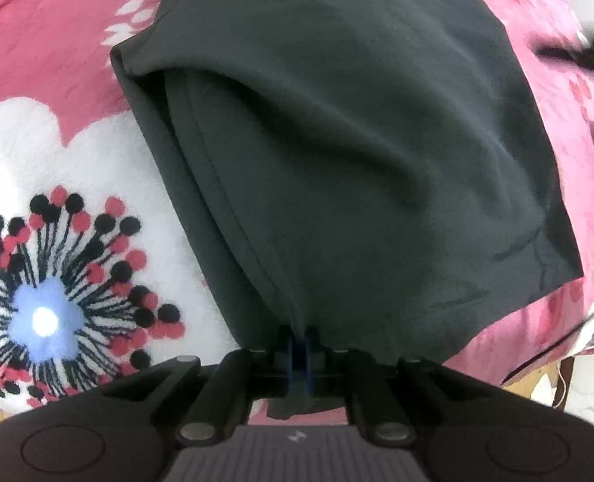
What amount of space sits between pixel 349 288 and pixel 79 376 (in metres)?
0.159

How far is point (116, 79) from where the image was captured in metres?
0.157

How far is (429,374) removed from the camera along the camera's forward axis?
8.0cm

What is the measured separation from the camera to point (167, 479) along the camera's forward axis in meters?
0.041

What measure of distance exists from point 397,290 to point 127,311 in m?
0.144

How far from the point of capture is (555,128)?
0.986 feet

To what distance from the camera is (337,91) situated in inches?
6.35

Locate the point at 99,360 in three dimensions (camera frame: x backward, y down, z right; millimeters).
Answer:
(-150, 65, -110)

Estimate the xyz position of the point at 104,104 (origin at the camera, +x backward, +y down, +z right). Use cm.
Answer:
(-15.5, -8.0, -11.2)

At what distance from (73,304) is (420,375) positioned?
171mm

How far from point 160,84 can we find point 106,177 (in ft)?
0.190

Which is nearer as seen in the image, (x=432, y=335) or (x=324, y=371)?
(x=324, y=371)

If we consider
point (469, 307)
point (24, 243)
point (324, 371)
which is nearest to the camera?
point (324, 371)

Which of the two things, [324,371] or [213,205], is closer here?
[324,371]

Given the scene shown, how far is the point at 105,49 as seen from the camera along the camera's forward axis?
154 millimetres

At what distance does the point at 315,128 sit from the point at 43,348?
19.5cm

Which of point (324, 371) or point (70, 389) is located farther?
point (70, 389)

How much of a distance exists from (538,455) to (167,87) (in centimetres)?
19.0

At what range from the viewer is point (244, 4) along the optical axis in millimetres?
147

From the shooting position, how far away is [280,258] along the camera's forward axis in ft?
0.485

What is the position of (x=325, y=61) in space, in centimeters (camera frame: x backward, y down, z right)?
(-15.7, -9.6, 1.5)

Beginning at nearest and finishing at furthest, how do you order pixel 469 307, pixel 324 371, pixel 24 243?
pixel 324 371
pixel 24 243
pixel 469 307

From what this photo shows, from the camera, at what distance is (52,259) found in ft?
0.476
